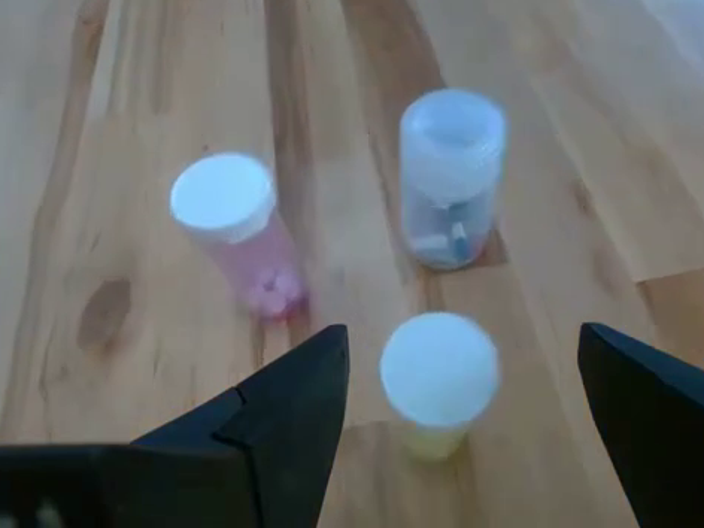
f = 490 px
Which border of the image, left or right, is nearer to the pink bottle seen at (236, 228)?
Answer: left
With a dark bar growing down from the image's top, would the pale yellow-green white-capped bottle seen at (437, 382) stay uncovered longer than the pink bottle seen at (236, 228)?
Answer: yes
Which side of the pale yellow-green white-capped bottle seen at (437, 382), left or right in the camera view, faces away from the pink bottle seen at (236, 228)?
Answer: right
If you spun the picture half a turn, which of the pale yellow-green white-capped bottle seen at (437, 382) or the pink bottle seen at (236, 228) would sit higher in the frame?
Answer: the pale yellow-green white-capped bottle
